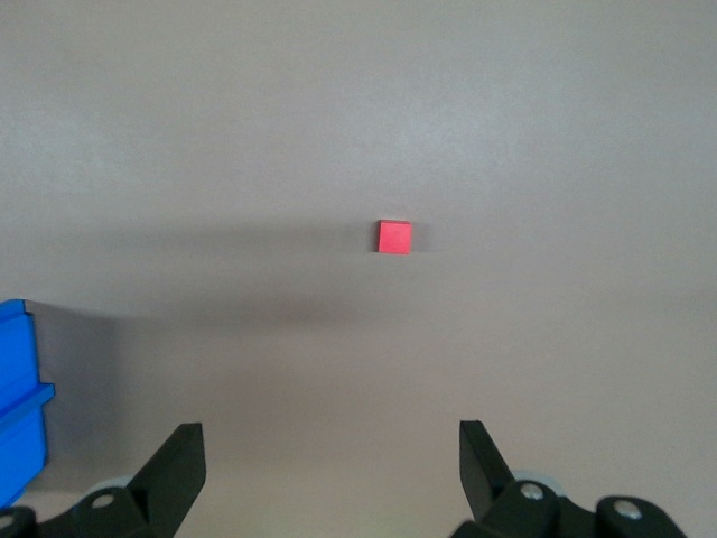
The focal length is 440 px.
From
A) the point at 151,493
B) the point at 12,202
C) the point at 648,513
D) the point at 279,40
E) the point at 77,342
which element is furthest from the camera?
the point at 77,342

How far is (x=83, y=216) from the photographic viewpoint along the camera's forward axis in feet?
1.728

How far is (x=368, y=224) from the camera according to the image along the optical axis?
52.7 cm

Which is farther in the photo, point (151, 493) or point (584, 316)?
point (584, 316)

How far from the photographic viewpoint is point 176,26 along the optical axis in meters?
0.481

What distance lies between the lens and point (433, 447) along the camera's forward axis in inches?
23.23

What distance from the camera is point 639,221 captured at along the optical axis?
0.523 meters

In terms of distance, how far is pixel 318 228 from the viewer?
529 mm

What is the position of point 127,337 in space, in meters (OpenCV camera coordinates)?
(-0.304, 0.087, 0.560)

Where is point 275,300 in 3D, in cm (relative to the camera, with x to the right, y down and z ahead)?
(-10.9, 3.8, 54.8)

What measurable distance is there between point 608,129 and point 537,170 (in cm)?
9.3

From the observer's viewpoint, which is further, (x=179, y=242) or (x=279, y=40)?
(x=179, y=242)

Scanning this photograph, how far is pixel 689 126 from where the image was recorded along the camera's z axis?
19.66 inches

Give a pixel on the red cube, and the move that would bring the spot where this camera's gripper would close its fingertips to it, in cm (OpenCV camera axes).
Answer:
[392,235], offset (4.7, -10.0, 33.4)

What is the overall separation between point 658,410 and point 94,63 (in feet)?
2.708

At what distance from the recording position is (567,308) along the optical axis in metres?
0.548

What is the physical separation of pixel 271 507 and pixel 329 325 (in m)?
0.286

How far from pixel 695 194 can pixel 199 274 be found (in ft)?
2.004
